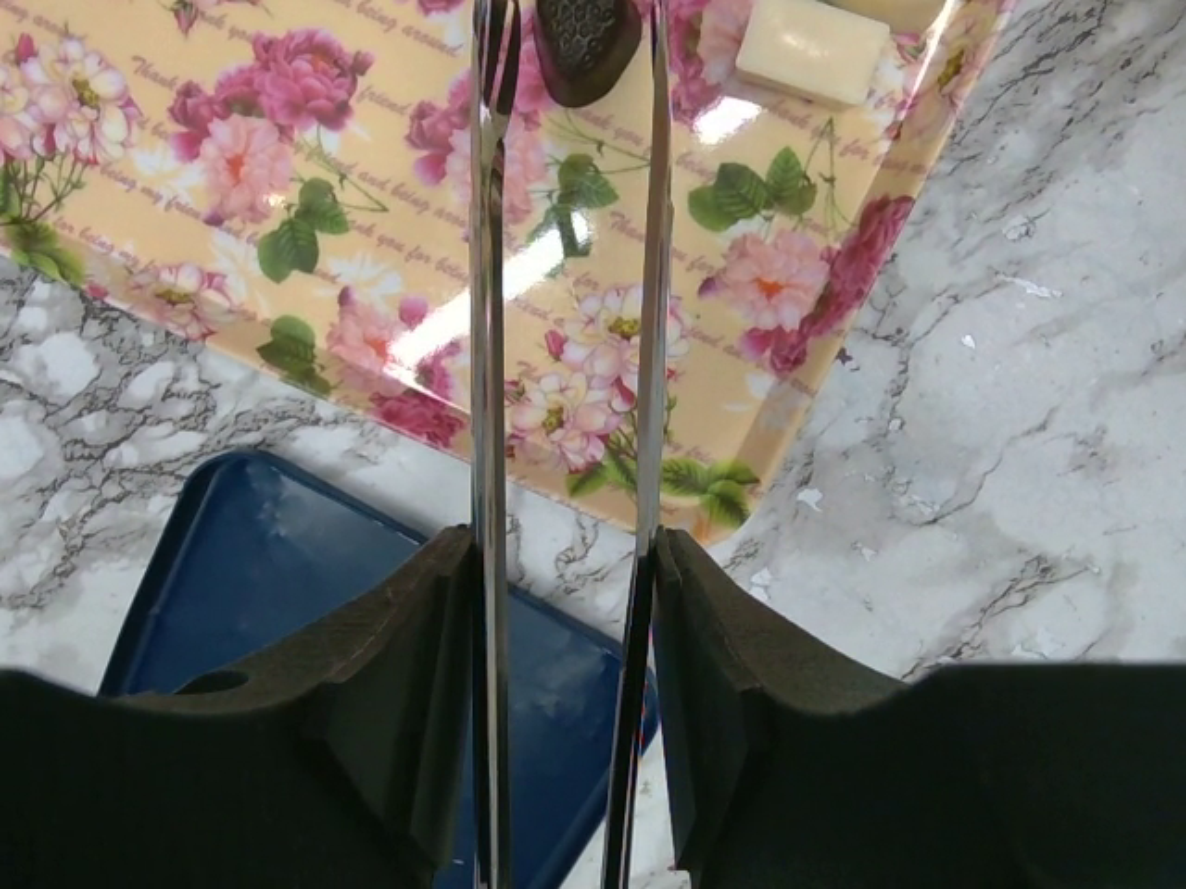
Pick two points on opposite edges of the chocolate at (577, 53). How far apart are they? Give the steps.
Physical size ≈ 2.7 cm
Edges: (538, 53), (634, 53)
Apparent size = 634 - 538 = 96 px
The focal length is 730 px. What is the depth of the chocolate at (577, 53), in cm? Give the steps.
Distance from the camera = focal length · physical size / apparent size = 730 · 2.7 / 96 = 20.5 cm
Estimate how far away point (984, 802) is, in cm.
3.0
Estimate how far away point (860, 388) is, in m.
0.230
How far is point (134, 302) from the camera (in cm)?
23.0
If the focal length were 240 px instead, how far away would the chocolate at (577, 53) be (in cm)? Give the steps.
Distance from the camera = focal length · physical size / apparent size = 240 · 2.7 / 96 = 6.8 cm
